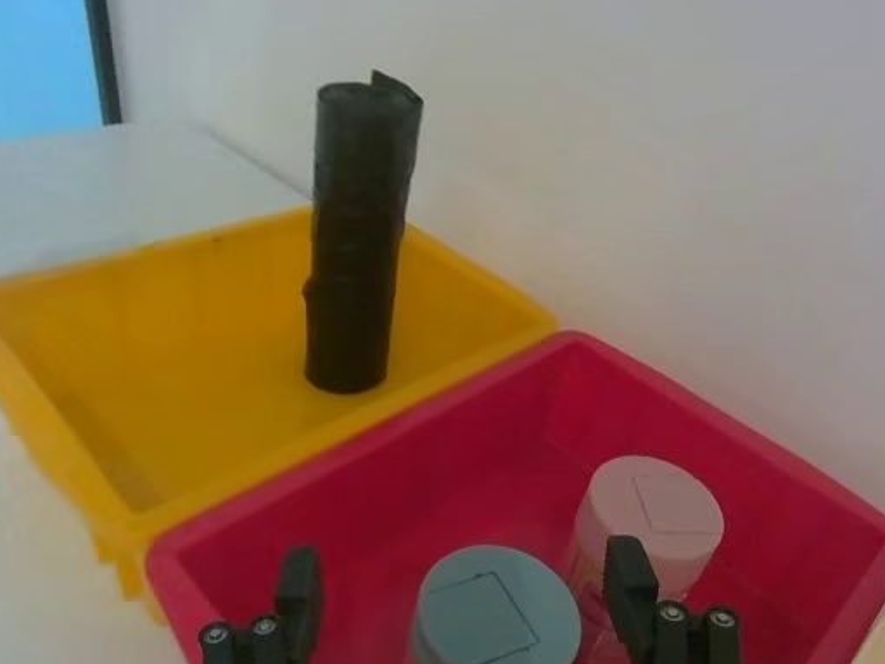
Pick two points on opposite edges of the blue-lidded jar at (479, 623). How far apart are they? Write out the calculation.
Actual size ~ 4.4 cm
Edges: (413, 623), (581, 623)
Apparent size = 581 - 413 = 168 px
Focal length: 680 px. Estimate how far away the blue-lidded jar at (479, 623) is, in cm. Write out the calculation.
Depth = focal length * actual size / apparent size = 680 * 4.4 / 168 = 17.8 cm
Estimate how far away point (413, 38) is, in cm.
41.1
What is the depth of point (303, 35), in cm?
48.3
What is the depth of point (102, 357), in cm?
35.3
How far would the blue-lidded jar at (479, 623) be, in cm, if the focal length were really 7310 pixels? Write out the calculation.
Depth = focal length * actual size / apparent size = 7310 * 4.4 / 168 = 191.5 cm
